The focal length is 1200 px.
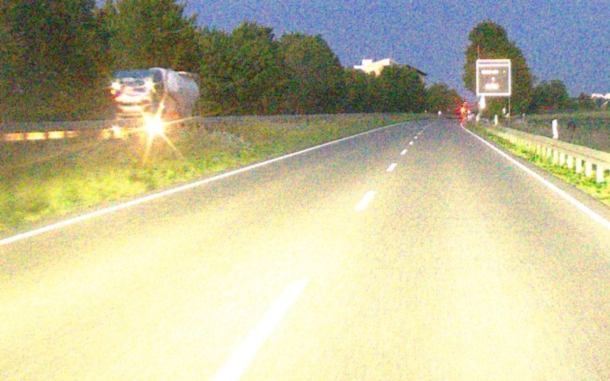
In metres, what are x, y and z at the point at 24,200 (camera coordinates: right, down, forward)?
(-4.02, 0.12, 18.15)

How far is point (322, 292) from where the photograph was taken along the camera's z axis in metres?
10.4

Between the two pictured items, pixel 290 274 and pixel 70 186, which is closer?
pixel 290 274

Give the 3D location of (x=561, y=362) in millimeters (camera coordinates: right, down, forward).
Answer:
(1572, 1018, 7302)

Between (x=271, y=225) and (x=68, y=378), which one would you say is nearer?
(x=68, y=378)

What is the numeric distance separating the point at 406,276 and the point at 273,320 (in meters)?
2.59

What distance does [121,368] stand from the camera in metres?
7.45

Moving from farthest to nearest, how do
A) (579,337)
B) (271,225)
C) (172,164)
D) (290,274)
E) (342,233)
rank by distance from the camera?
(172,164) > (271,225) > (342,233) > (290,274) > (579,337)

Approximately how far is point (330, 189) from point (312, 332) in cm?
1498

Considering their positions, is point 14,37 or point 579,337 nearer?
point 579,337

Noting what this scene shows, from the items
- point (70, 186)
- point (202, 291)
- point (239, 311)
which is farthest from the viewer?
point (70, 186)

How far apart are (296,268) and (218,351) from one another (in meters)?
3.93

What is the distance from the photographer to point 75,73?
70.1 m

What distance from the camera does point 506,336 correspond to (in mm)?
8197

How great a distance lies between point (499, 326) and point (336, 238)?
6149 millimetres

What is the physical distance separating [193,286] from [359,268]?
1.90 meters

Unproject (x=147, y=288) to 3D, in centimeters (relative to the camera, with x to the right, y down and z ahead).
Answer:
(-132, 79, 1057)

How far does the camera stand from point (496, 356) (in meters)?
7.56

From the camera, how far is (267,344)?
8.11m

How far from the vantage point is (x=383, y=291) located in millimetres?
10412

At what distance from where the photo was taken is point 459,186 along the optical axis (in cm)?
2416

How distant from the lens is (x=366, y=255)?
42.6 feet

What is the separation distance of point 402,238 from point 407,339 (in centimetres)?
649
